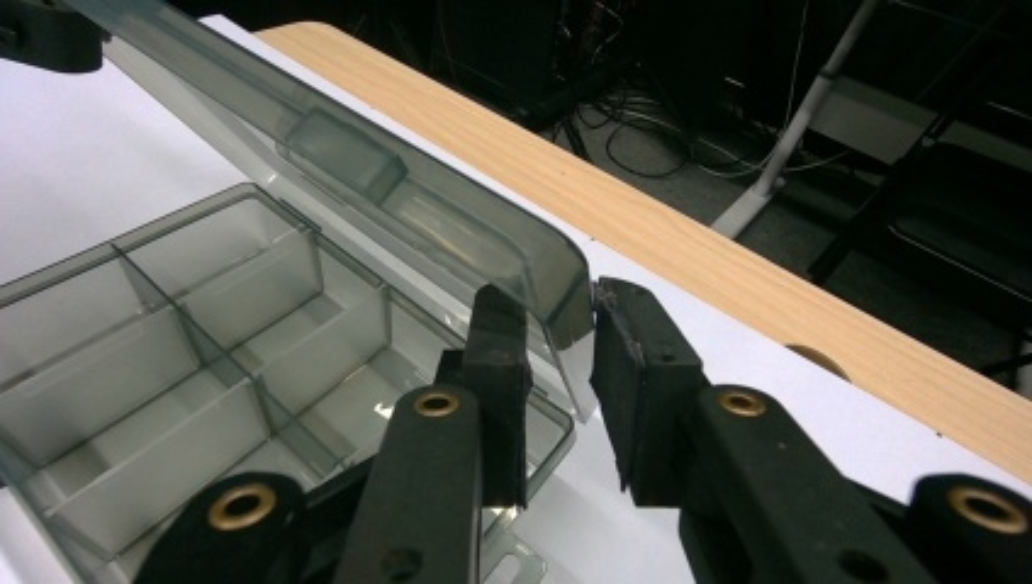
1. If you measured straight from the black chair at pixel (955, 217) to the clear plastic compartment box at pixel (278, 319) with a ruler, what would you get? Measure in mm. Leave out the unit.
1001
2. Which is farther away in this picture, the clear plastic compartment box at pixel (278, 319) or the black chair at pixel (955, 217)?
black chair
